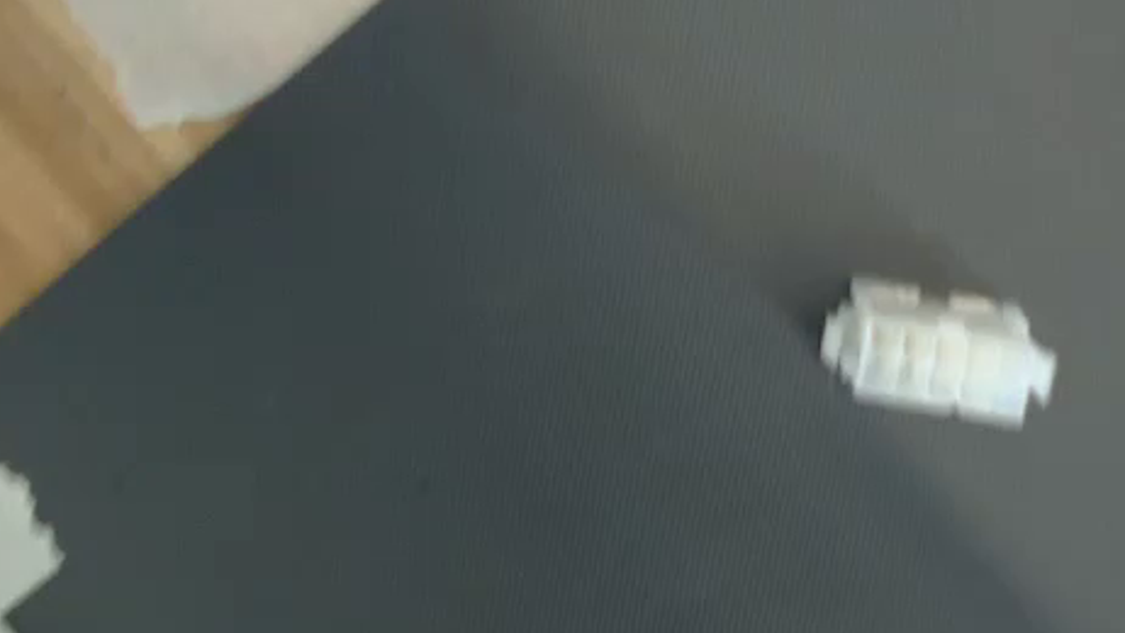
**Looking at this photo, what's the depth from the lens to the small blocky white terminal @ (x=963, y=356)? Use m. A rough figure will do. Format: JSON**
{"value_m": 0.19}

